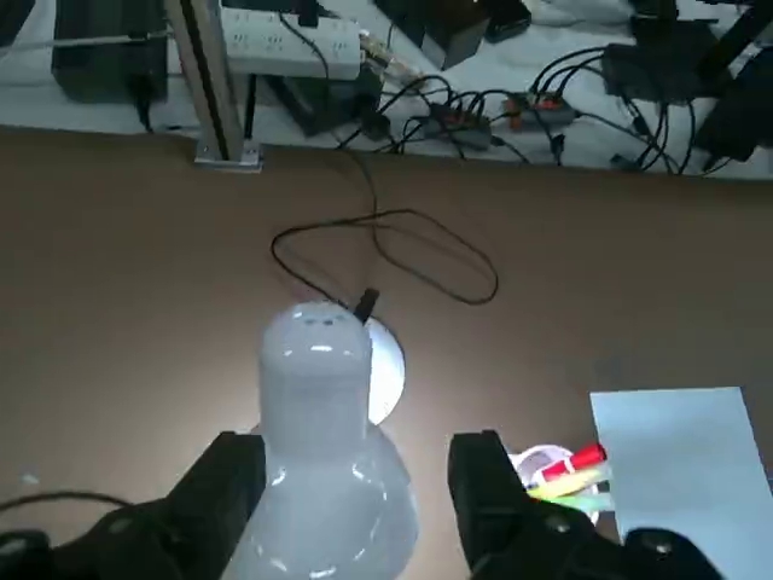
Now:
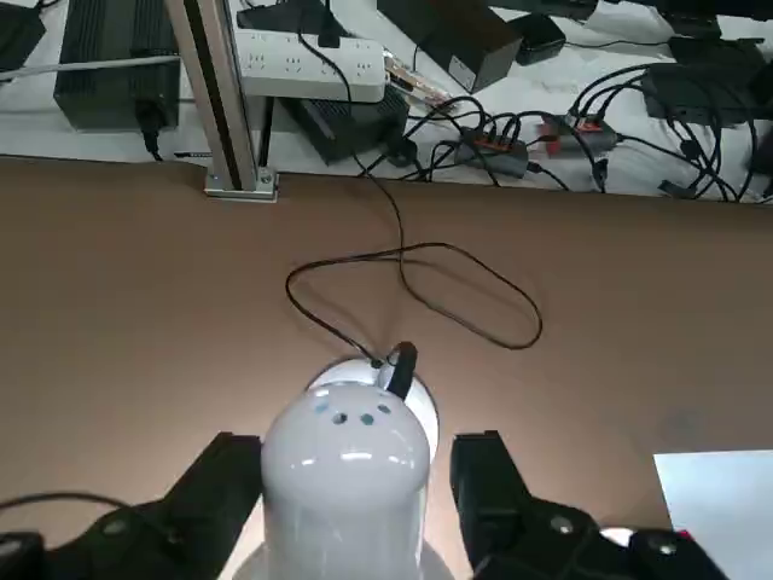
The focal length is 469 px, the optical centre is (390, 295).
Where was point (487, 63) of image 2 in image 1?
[455, 42]
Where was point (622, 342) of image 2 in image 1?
[568, 298]
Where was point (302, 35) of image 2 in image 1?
[283, 15]
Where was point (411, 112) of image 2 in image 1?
[385, 89]
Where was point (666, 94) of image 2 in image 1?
[621, 74]
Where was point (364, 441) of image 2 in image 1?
[326, 337]
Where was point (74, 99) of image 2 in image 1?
[69, 73]
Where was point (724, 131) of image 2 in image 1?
[671, 109]
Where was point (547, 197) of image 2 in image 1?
[507, 169]
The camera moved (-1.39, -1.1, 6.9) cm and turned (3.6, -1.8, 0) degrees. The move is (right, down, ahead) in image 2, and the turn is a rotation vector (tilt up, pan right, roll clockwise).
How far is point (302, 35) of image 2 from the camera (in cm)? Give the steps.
In image 1: (283, 15)
Lens distortion: small
With the camera's turn undone = (283, 15) rotated by (-3.6, 1.8, 0) degrees = (302, 55)
Shift in y = 55 − 35 = 20 px
Pixels from centre = 55 − 295 = -240 px
Depth = (focal length × move down − pixels from centre × move ahead) / shift = (469 × (-1.1) − (-240) × 6.9) / 20 = (-515.9 − (-1656)) / 20 = 1140.1 / 20 = 57.0 cm
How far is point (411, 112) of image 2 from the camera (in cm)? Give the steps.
In image 1: (385, 89)
Lens distortion: small
With the camera's turn undone = (385, 89) rotated by (-3.6, 1.8, 0) degrees = (400, 123)
Shift in x = 400 − 411 = -11 px
Pixels from centre = 400 − 390 = 10 px
Depth = (focal length × move right − pixels from centre × move ahead) / shift = (469 × (-1.39) − 10 × 6.9) / (-11) = (-651.91 − 69) / (-11) = -720.91 / (-11) = 65.5 cm
